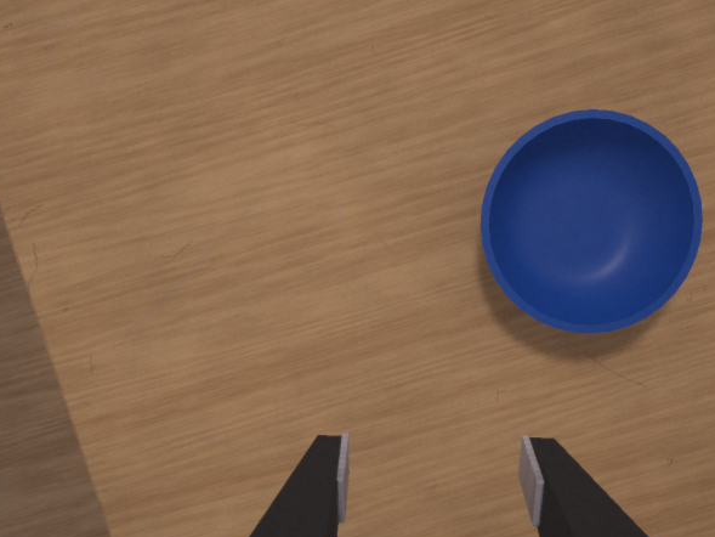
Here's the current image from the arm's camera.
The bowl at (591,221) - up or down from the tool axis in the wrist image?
Up, as the camera sees it.
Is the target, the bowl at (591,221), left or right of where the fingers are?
Right, I think.
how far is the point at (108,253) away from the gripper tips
It's 0.166 m.
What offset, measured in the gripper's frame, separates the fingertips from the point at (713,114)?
Shift 0.113 m to the right, 0.056 m up and 0.140 m forward.
